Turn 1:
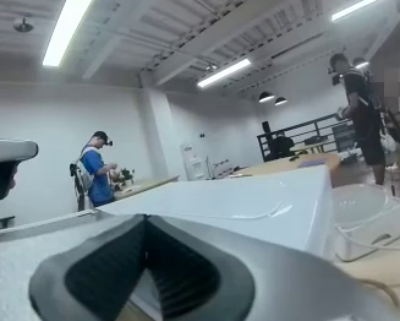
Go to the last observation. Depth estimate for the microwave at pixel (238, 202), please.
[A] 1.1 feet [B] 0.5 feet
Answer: A
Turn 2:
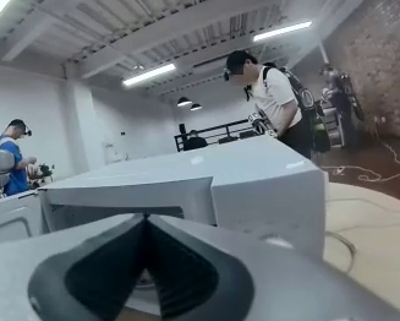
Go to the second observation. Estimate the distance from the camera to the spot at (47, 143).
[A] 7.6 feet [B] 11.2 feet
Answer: A
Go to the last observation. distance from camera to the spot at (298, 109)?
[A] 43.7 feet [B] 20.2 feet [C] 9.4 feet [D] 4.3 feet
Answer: D
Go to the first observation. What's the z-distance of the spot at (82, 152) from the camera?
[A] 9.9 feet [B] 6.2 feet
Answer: B
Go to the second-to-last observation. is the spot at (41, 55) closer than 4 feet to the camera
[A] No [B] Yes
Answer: A
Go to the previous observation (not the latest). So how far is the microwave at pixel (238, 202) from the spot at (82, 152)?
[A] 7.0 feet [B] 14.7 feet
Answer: A
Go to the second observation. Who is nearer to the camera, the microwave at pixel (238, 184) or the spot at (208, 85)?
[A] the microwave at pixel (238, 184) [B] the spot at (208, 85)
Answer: A
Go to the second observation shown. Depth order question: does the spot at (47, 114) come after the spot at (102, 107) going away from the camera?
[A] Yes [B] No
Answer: B
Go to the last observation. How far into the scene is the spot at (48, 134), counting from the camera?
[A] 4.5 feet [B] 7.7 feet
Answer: B
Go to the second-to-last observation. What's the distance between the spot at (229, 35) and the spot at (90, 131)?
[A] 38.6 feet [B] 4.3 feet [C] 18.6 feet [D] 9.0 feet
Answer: D
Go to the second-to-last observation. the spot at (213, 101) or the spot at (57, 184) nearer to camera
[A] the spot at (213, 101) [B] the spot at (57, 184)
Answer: B
